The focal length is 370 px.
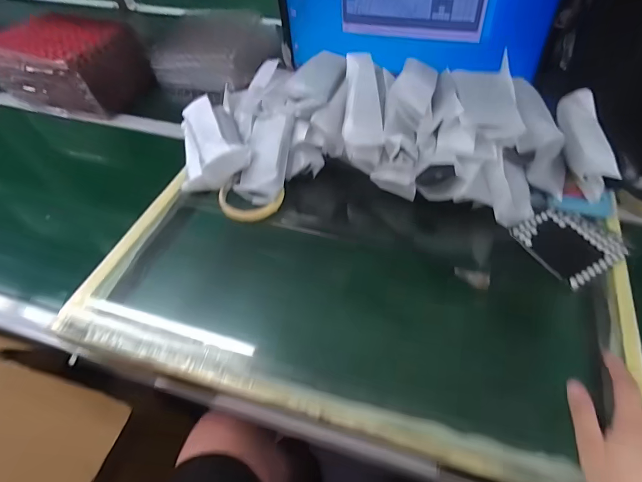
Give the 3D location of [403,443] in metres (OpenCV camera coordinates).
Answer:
(0.074, 0.178, 0.320)

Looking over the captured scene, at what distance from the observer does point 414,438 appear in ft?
1.05

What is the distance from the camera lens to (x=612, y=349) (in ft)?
1.13

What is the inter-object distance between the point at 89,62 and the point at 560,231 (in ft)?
3.01

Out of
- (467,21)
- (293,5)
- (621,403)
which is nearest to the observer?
(621,403)

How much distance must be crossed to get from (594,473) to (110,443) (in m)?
0.56

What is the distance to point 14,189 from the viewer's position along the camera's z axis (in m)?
1.26

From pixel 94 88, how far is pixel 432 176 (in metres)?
0.75

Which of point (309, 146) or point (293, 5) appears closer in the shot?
point (309, 146)

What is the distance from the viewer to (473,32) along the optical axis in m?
0.63

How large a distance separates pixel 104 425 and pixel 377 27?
769 millimetres

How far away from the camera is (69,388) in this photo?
0.49 m

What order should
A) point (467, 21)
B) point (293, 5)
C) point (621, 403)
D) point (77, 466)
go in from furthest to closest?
point (293, 5)
point (467, 21)
point (77, 466)
point (621, 403)

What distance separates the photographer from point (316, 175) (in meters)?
0.54

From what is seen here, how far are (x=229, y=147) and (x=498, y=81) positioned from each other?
0.35 m

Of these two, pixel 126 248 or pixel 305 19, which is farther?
pixel 305 19

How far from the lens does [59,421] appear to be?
0.48m

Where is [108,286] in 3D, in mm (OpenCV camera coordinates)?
(-248, 54, 468)

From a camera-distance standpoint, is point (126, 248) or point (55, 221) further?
point (55, 221)

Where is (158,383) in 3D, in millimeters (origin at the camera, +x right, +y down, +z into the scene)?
(-198, 176, 483)

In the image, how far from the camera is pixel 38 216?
137.3 cm

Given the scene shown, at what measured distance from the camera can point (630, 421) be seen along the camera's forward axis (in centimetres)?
28.1

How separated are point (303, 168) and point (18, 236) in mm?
1274
